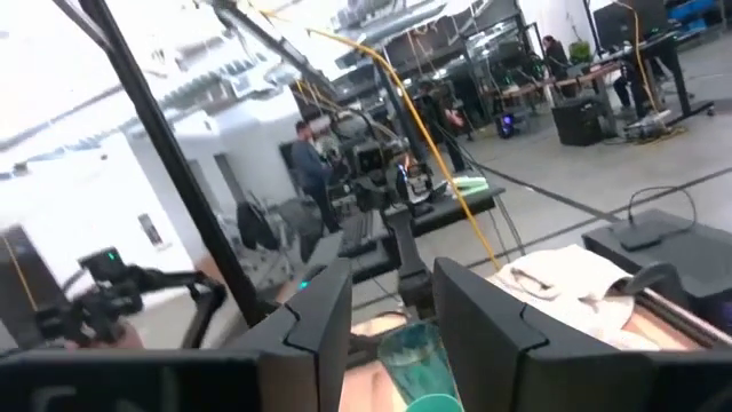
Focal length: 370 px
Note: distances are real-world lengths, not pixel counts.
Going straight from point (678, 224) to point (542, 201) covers 98.4 inches.
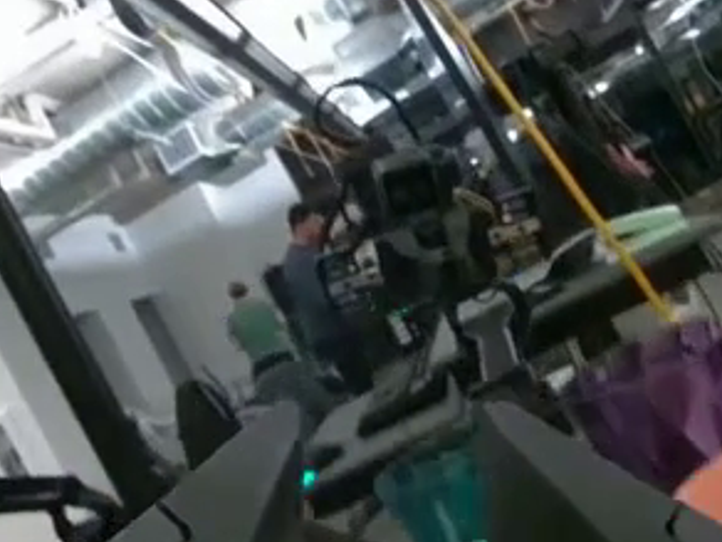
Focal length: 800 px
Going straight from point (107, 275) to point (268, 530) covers 201.8 inches.
